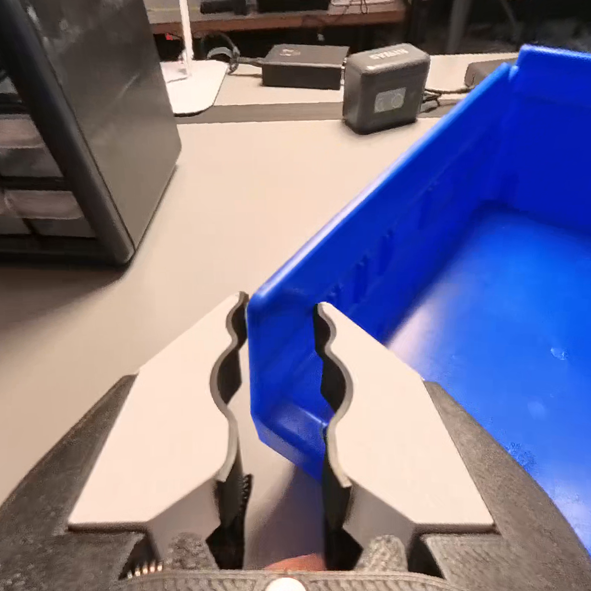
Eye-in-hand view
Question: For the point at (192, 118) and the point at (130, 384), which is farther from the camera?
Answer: The point at (192, 118) lies farther out.

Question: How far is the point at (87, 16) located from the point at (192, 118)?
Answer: It's about 23.5 centimetres.

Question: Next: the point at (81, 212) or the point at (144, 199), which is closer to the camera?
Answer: It's the point at (81, 212).

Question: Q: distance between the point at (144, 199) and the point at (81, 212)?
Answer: ~5.8 centimetres

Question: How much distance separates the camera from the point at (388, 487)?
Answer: 6.6 centimetres from the camera.

